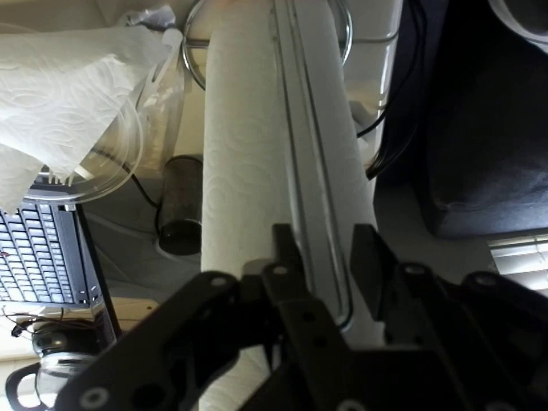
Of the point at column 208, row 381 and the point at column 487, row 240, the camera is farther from the point at column 487, row 240.
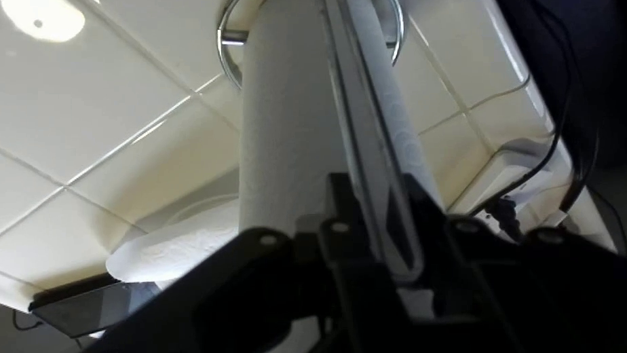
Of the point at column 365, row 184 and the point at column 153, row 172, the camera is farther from the point at column 153, row 172.
